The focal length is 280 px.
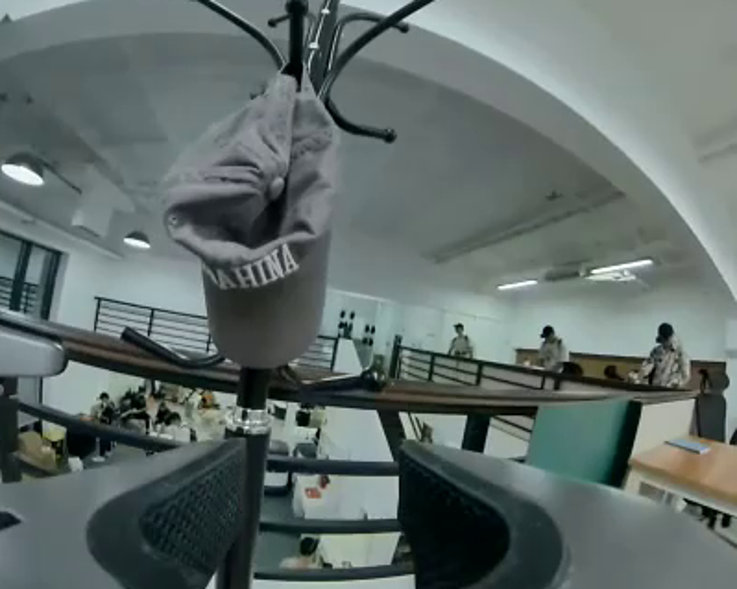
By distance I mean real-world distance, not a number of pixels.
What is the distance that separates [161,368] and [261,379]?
15.63 inches

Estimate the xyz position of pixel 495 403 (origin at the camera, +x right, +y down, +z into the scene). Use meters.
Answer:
(0.354, 0.290, 0.716)

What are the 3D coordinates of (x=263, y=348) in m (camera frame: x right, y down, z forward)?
(-0.091, 0.047, 0.229)

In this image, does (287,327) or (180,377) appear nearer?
(287,327)

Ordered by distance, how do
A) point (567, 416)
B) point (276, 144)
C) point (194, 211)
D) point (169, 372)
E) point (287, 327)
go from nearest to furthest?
point (194, 211)
point (276, 144)
point (287, 327)
point (169, 372)
point (567, 416)

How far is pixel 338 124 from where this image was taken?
336 millimetres

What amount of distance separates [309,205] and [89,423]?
716 millimetres

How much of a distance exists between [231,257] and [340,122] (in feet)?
0.894

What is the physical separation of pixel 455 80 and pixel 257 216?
1233mm

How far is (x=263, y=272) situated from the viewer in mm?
176

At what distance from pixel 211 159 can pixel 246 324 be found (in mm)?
132

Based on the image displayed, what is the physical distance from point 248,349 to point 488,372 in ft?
13.925

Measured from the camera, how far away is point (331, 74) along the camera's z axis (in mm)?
300

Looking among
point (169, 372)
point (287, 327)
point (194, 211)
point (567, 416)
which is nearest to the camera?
point (194, 211)

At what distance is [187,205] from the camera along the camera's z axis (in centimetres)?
14.7

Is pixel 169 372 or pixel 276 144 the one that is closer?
pixel 276 144

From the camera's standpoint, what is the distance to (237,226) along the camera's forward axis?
17.5 centimetres

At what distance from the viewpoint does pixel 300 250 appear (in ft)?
0.624

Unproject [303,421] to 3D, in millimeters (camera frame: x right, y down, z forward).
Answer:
(-1380, 2856, 5733)

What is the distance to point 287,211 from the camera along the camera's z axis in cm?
19.9

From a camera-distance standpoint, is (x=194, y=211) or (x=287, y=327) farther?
(x=287, y=327)

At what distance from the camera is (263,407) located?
0.254 meters

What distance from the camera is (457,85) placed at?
101.8cm
